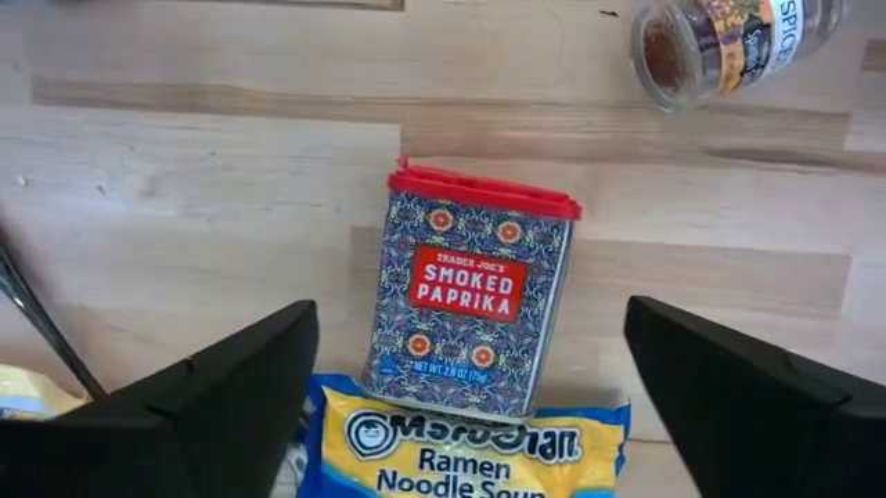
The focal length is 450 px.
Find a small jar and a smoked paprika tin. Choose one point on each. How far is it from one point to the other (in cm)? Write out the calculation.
Small jar: at (709, 43), depth ≈ 14.4 cm
Smoked paprika tin: at (478, 233), depth ≈ 14.2 cm
Difference in the image plane ≈ 9.7 cm
Depth difference = 14.4 - 14.2 = 0.2 cm
Distance = √(difference in the image plane² + depth difference²) = √(9.7² + 0.2²) = 9.7 cm
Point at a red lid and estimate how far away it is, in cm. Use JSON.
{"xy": [429, 181], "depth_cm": 14.1}
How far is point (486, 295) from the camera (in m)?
0.145
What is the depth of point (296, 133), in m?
0.187
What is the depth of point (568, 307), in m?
0.199
